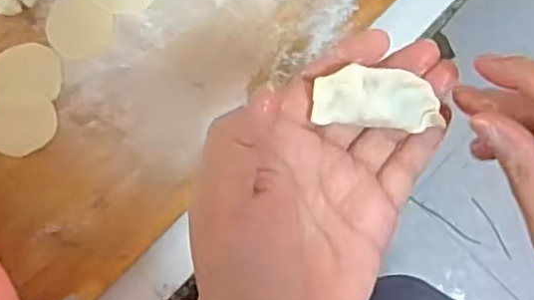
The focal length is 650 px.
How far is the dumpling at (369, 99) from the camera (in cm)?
27.8
